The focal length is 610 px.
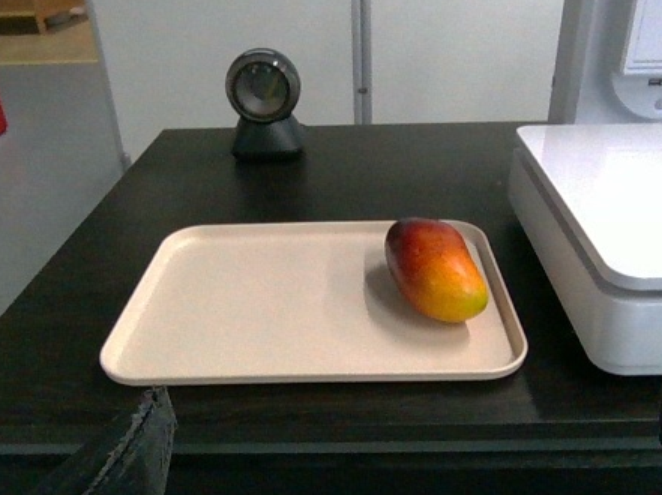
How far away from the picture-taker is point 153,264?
1.779 feet

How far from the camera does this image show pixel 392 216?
626 mm

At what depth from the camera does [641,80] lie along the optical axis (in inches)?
24.48

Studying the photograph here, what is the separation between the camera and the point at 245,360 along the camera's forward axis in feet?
1.438

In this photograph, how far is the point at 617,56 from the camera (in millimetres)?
614

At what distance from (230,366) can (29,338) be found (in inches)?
6.63

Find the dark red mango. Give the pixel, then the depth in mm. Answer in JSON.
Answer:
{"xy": [436, 270], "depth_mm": 438}

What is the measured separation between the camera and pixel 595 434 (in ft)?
1.213

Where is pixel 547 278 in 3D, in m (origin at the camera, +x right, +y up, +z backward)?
(0.185, -0.027, -0.506)

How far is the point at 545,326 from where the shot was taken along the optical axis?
452 mm

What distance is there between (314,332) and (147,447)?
1.223 ft

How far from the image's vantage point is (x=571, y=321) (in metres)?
0.423

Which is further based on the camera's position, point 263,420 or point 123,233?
point 123,233

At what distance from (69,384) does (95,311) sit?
3.55 inches

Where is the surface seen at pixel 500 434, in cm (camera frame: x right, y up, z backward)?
(10.8, -11.9, -37.5)

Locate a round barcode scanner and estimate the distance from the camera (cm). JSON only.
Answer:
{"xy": [266, 101], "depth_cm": 76.2}

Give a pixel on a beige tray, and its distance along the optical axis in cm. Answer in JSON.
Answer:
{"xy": [269, 315], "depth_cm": 48.6}

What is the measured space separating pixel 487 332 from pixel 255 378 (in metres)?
0.174

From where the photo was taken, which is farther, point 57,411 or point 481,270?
point 481,270
